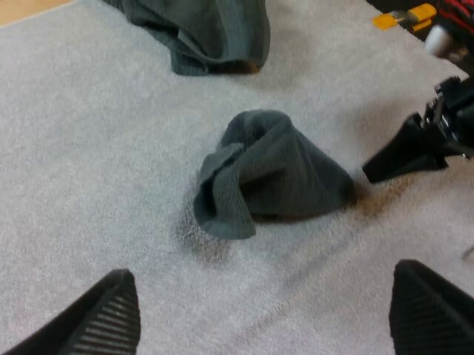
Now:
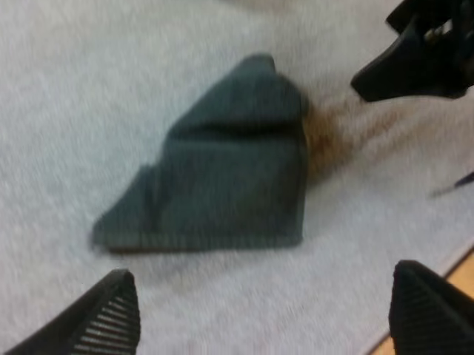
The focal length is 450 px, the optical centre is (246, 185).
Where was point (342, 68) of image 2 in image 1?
[351, 137]
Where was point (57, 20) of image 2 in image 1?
[82, 109]
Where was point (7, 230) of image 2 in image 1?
[37, 314]
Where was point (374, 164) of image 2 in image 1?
[389, 229]
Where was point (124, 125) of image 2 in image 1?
[146, 204]
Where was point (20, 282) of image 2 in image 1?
out of view
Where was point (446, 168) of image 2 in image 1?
[462, 229]
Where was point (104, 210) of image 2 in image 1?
hidden
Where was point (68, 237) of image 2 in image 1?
hidden
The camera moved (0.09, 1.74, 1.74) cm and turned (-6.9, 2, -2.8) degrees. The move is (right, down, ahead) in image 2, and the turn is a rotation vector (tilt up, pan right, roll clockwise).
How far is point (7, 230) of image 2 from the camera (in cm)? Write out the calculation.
In image 1: (37, 314)
Lens distortion: small
With the camera's turn undone = (37, 314) rotated by (6.9, -2, 2.8) degrees = (18, 248)
Shift in y = 248 - 230 = 18 px
Pixels from centre = 248 - 185 = 63 px
Depth = (focal length · move down - pixels from centre · move ahead) / shift = (450 · 1.74 - 63 · 1.74) / 18 = (783 - 109.62) / 18 = 673.38 / 18 = 37.4 cm
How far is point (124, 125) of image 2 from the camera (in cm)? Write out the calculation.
In image 1: (146, 204)
Lens distortion: small
With the camera's turn undone = (146, 204) rotated by (6.9, -2, 2.8) degrees = (130, 144)
Shift in y = 144 - 125 = 19 px
Pixels from centre = 144 - 185 = -41 px
Depth = (focal length · move down - pixels from centre · move ahead) / shift = (450 · 1.74 - (-41) · 1.74) / 19 = (783 - (-71.34)) / 19 = 854.34 / 19 = 45.0 cm
